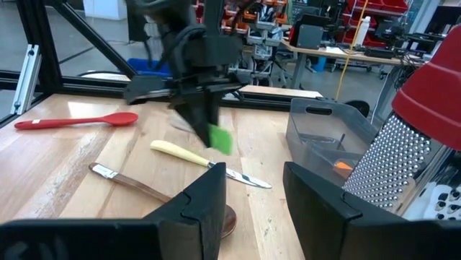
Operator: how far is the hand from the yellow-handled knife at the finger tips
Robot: It measures 0.324 m.
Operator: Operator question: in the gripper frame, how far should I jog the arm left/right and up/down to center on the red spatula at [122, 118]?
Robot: The gripper should go 0.226 m left and 0.081 m down.
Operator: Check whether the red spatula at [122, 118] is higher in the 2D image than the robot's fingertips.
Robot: Yes.
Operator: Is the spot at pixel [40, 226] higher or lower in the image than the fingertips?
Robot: The spot at pixel [40, 226] is lower in the image.
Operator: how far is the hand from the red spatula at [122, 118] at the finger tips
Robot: It measures 0.416 m.
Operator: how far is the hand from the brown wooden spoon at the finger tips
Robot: It measures 0.314 m.
